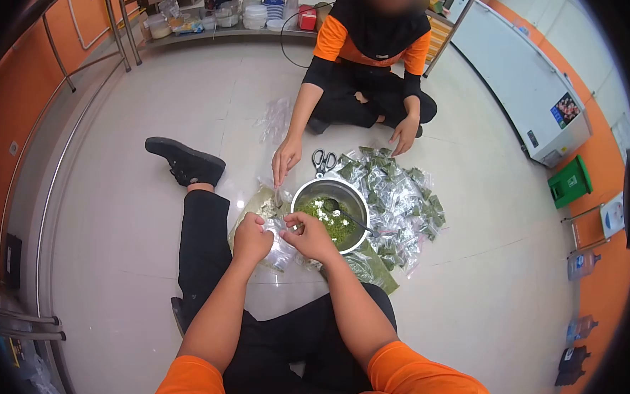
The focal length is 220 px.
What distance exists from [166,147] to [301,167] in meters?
0.446

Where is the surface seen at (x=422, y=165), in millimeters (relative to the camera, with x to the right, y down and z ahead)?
(466, -136, 868)

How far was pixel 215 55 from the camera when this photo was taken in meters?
0.881

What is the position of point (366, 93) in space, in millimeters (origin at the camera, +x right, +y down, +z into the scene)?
(207, -408, 782)

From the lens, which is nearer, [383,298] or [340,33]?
[383,298]

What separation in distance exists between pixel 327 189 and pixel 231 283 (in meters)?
0.423

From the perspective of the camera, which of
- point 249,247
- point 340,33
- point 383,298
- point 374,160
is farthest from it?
point 374,160

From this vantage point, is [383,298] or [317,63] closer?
[383,298]

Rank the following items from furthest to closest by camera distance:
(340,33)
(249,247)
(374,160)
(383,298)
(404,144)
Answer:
(374,160)
(404,144)
(340,33)
(383,298)
(249,247)

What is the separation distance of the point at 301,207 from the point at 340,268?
287 millimetres

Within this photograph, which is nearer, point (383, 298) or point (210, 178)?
point (383, 298)

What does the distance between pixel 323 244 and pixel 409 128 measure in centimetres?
48.9

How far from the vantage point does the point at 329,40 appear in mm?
559

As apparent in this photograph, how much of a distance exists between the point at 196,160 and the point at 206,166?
0.125 feet

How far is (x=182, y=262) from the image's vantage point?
466 mm

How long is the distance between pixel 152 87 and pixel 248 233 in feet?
2.933

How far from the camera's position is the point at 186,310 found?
1.264 feet

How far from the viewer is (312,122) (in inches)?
29.72

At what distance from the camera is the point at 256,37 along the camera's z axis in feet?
3.063

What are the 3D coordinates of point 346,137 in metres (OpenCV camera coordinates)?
(0.126, -0.235, 0.842)

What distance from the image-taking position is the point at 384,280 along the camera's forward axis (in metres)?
0.591

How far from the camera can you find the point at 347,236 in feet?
2.212

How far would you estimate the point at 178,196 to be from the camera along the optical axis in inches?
22.70
